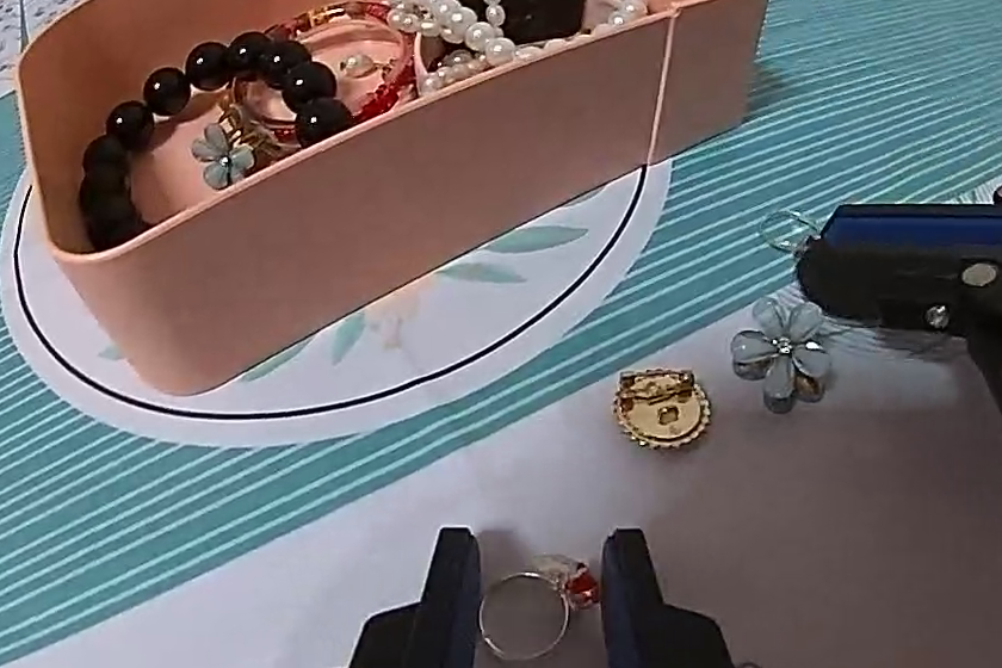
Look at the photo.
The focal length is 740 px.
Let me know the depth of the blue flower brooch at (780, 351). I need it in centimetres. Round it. 14 cm
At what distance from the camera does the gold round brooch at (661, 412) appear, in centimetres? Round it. 14 cm
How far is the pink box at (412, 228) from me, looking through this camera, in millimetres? 154 mm
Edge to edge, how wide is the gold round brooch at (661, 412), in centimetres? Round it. 2 cm
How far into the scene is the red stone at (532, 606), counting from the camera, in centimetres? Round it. 13 cm
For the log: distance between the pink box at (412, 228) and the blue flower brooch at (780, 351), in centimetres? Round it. 8 cm
